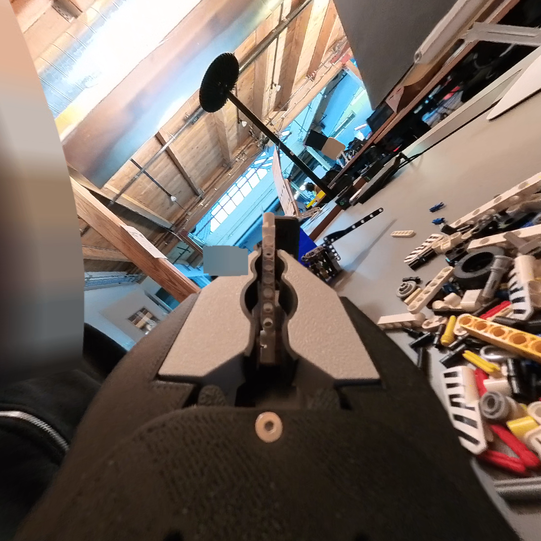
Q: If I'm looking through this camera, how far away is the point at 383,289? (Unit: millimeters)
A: Roughly 237 millimeters
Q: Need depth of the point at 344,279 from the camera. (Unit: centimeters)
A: Roughly 34.5 centimeters
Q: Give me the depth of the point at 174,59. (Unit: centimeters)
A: Roughly 218.3 centimeters
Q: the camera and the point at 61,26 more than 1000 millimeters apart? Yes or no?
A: Yes
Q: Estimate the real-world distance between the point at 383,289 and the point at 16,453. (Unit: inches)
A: Roughly 14.4 inches
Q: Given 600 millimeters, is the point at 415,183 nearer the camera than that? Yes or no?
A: Yes
